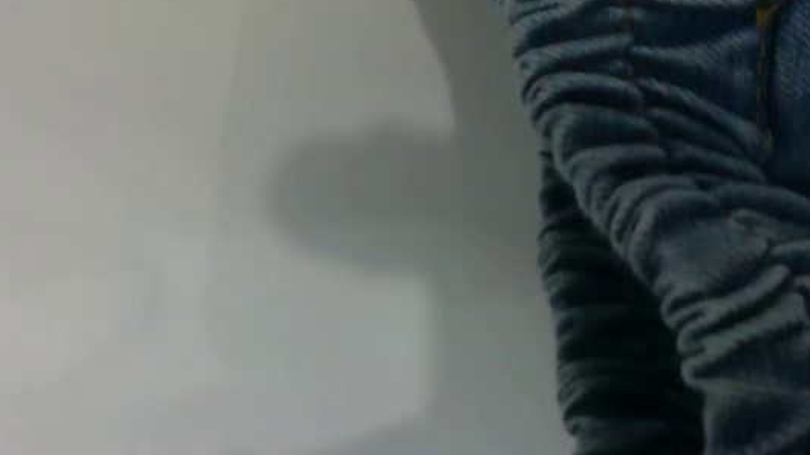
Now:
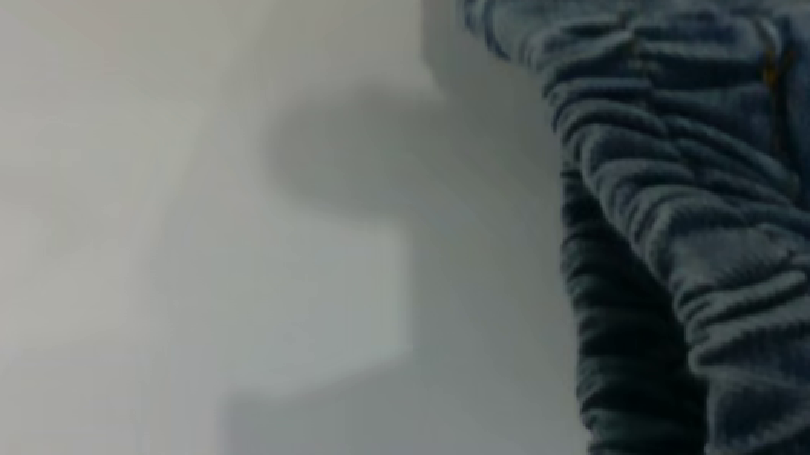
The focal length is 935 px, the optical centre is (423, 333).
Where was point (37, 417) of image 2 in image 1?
out of view
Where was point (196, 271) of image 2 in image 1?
[130, 175]
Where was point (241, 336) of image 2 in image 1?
[186, 250]
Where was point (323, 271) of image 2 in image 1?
[280, 170]
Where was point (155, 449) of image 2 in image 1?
[90, 387]
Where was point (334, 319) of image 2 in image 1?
[294, 226]
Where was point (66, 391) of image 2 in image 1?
out of view
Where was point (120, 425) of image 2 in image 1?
[48, 360]
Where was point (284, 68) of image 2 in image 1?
out of view
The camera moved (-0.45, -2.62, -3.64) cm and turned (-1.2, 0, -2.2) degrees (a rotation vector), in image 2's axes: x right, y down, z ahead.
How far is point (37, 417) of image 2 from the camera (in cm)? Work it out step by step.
In image 1: out of view, so can't triangulate
Depth by eye ≈ 25.0 cm
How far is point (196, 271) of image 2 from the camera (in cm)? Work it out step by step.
In image 1: (130, 175)
Lens distortion: small
Corrected for the turn = (130, 175) rotated by (1.2, 0, 2.2) degrees = (136, 144)
Disparity in y = 144 − 271 = -127 px
Pixels from centre = 144 − 333 = -189 px
Depth = (focal length × move down − pixels from centre × move ahead) / disparity = (935 × (-2.62) − (-189) × (-3.64)) / (-127) = (-2449.7 − 687.96) / (-127) = -3137.66 / (-127) = 24.7 cm
